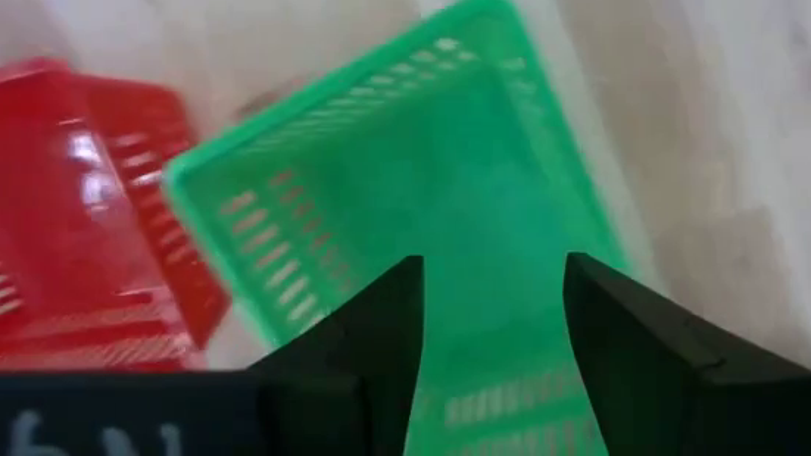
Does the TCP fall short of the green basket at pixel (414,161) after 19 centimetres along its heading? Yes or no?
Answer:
no
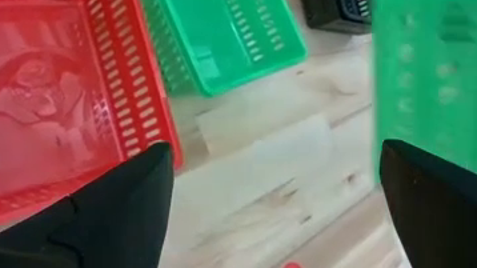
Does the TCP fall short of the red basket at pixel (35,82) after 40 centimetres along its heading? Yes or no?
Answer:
no
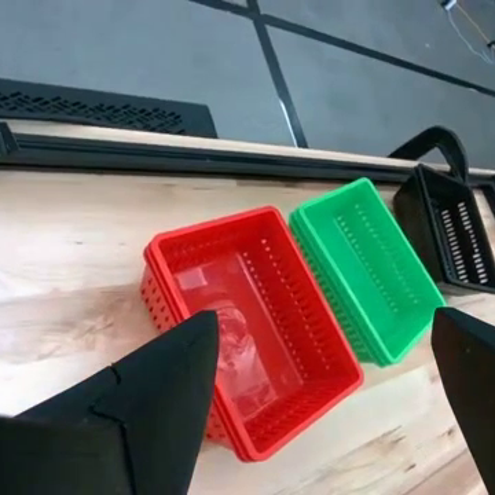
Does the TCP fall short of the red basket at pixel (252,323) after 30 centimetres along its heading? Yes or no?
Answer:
no
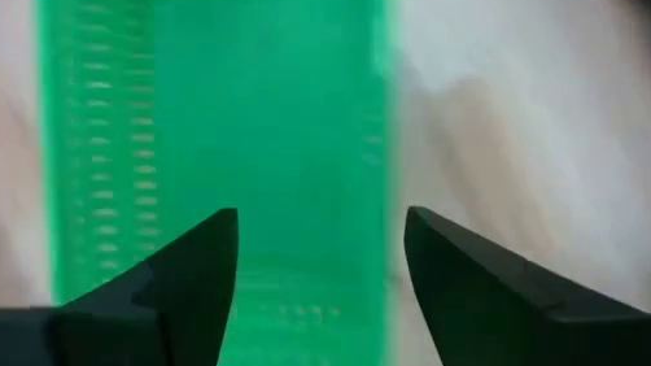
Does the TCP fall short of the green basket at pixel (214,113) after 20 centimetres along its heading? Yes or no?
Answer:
no
